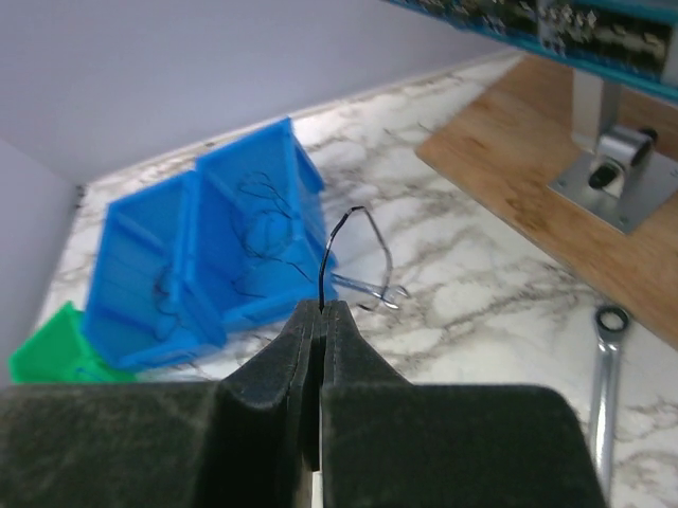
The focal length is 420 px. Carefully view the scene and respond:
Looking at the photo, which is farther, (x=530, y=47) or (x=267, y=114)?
(x=267, y=114)

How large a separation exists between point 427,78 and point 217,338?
1.627 feet

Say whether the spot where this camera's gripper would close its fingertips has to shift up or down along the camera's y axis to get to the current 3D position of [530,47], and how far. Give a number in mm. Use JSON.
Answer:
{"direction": "up", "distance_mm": 136}

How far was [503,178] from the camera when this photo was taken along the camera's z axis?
1.651 feet

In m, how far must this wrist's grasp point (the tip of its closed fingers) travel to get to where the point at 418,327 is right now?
0.340

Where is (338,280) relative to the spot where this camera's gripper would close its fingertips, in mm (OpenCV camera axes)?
(2, 12, 386)

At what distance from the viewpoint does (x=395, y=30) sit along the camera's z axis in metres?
0.607

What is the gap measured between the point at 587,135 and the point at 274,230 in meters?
0.404

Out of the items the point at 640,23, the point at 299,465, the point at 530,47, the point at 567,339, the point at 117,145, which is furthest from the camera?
the point at 117,145

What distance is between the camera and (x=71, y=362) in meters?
0.638

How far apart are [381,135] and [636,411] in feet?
1.508

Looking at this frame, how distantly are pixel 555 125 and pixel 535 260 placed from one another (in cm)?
18.2

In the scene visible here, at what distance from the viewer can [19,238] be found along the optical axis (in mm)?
783

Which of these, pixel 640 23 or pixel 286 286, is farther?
pixel 286 286

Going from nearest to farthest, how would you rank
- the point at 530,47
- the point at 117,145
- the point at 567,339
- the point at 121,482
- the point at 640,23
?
the point at 121,482 → the point at 640,23 → the point at 530,47 → the point at 567,339 → the point at 117,145

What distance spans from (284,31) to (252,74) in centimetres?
9.4

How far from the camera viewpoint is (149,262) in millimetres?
647

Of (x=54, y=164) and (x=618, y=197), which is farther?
(x=54, y=164)

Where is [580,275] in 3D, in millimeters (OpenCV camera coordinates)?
(245, 20, 424)

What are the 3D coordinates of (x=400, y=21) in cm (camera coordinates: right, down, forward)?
(8.5, -34.0, 59.7)

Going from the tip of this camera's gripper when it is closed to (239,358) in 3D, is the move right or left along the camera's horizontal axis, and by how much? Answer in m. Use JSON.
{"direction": "left", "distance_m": 0.126}

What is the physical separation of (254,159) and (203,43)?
0.213 meters

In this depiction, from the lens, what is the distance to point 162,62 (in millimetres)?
656

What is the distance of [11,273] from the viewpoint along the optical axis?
0.757m

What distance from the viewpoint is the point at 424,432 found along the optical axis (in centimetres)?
3.1

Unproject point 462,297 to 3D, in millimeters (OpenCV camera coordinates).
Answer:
(136, 47, 468)

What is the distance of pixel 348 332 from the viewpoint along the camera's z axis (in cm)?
10.8
